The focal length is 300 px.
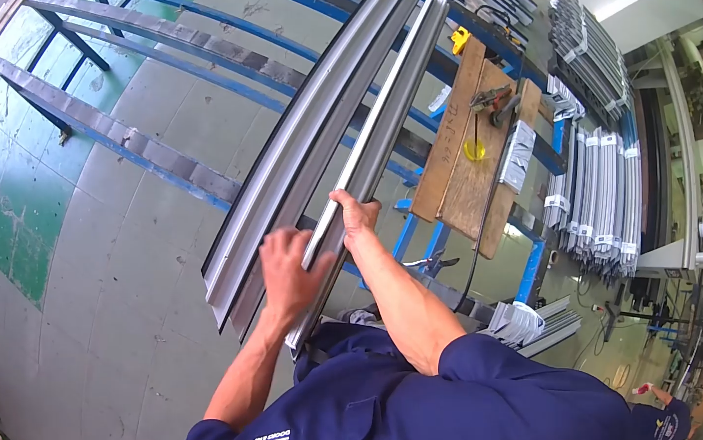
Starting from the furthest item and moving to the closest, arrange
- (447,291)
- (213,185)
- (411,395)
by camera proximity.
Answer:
(447,291)
(213,185)
(411,395)

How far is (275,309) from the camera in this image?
0.470m

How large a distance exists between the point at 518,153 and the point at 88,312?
1.993 metres

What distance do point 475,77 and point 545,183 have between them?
1.541 meters

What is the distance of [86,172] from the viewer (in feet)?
3.703

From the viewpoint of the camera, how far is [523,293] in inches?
31.71

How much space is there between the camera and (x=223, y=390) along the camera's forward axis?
0.388 m

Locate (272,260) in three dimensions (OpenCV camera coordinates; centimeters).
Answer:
(-13.1, 6.7, 48.8)

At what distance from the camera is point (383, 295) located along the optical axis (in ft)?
1.521

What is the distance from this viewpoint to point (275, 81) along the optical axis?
0.629m

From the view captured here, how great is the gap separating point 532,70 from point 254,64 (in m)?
0.957

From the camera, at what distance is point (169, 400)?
115.3 cm

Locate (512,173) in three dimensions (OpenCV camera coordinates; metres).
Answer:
(0.438, -0.126, 0.733)

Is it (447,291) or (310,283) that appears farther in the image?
(447,291)

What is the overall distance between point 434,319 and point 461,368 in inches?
4.91

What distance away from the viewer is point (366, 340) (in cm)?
52.1

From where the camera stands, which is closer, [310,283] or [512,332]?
[310,283]

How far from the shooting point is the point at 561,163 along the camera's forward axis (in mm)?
847

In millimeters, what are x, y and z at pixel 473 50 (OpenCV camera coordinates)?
(372, -508, 756)

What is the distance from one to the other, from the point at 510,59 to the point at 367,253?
0.937m

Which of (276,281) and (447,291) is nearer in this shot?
(276,281)

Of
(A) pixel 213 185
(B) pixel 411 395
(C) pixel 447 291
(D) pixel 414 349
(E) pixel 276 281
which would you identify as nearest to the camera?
(B) pixel 411 395

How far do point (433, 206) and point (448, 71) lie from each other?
443 millimetres
